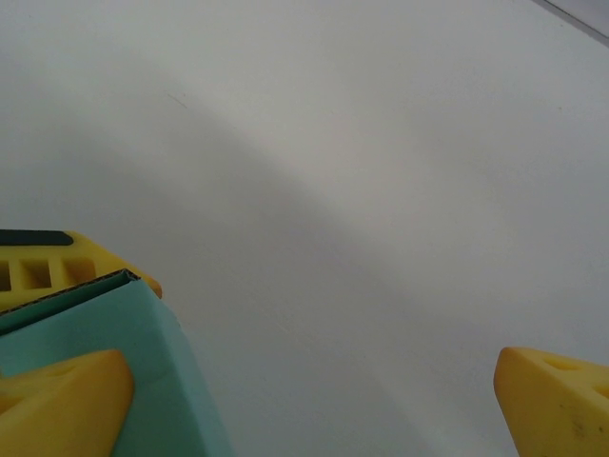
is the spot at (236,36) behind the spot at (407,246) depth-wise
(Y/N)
Y
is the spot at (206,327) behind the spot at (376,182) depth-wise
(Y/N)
N
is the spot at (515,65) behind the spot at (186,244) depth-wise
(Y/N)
Y
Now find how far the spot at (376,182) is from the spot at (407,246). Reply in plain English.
About 44 mm, straight-line.
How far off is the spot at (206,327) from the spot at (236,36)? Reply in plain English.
About 203 mm, straight-line.
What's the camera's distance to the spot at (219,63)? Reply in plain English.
Close to 257 mm.
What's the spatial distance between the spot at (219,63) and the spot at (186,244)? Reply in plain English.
It comes to 133 mm.
